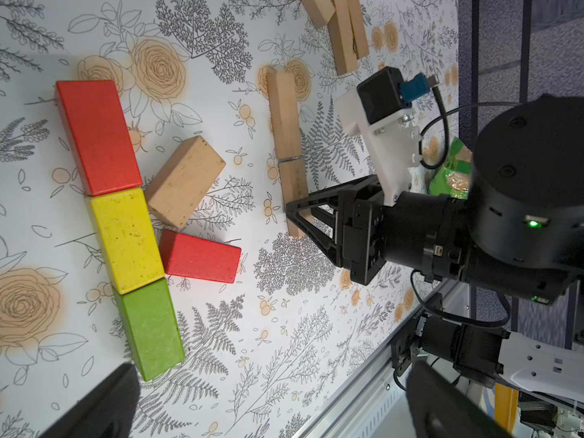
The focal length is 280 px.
longest dimension the yellow block @ <118, 211>
Answer in mm. A rough figure will do.
=> roughly 58 mm
From this vantage point, how far off is the green block @ <145, 308> in mm? A rough figure will do.
=> roughly 182 mm
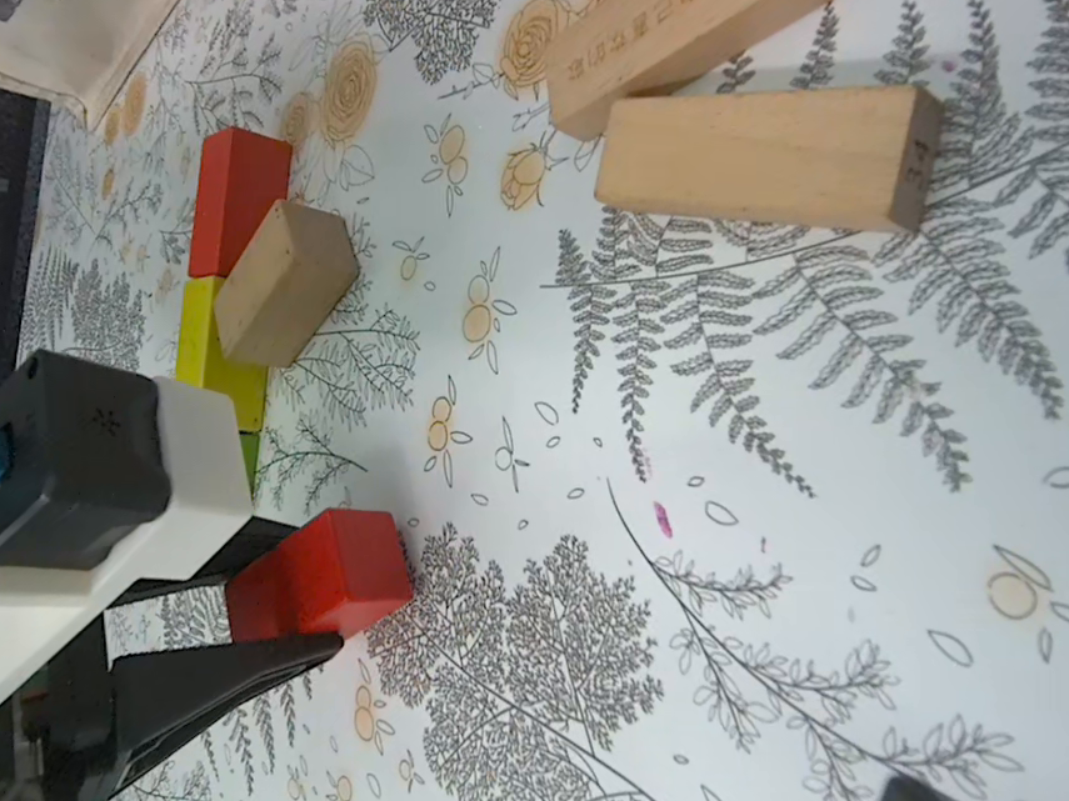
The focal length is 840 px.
longest dimension the plain wood block @ <782, 156>
Answer in mm. A rough figure will do.
=> roughly 75 mm
From this vantage point, how far off is the plain wood block @ <782, 156> in mm? A rough figure will do.
=> roughly 178 mm
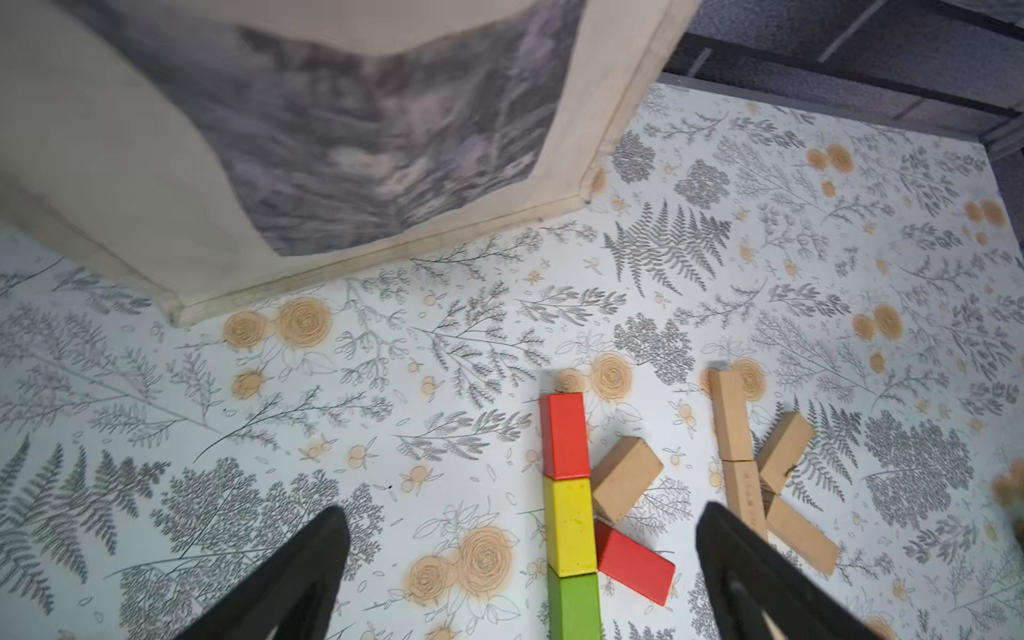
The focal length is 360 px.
longest dimension the plain wooden block @ <624, 474>
Answer in mm. A rough figure will do.
=> roughly 63 mm
From this vantage point, how far off is the plain wooden block @ <624, 474> in mm? A rough figure will do.
=> roughly 279 mm
